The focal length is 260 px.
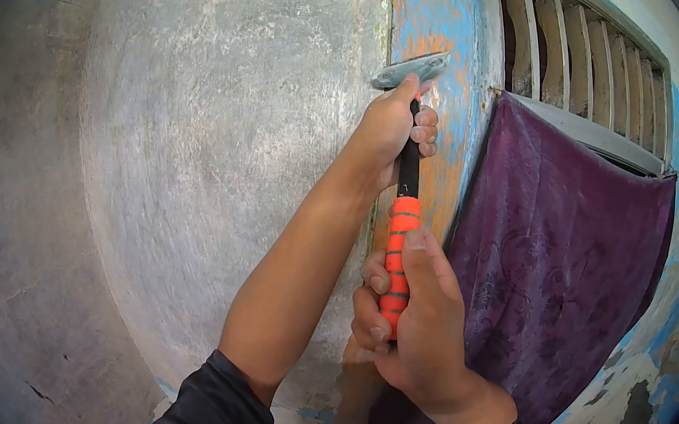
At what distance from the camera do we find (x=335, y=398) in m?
0.537

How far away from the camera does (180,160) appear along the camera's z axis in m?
0.391

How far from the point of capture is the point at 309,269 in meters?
0.228

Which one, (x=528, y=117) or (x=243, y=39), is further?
(x=243, y=39)

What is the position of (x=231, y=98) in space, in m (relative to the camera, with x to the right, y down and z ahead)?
(-0.163, -0.173, 0.347)

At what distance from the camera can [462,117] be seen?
1.038ft

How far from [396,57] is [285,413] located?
89.6cm

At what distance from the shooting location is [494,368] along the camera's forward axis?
0.387m

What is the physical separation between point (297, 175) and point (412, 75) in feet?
0.686

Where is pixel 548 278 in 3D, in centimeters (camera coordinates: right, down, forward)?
(35.4, 11.4, 32.5)

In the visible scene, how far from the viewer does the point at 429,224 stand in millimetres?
367

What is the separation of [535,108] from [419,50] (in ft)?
0.661

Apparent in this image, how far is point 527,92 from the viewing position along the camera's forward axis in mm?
315

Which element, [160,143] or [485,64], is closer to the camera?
[485,64]

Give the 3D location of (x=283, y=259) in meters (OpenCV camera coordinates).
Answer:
(-0.050, 0.043, 0.228)

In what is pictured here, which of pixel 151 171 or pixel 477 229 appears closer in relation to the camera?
pixel 477 229

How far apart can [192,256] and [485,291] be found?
1.750ft

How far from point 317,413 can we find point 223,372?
1.877 ft

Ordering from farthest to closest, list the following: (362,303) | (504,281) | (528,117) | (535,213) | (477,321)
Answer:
(477,321) > (504,281) > (535,213) > (528,117) > (362,303)

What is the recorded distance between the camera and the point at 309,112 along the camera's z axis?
34.1 cm

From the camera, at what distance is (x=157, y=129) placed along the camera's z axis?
1.239ft

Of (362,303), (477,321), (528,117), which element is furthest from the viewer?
(477,321)

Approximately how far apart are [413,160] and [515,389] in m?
0.641
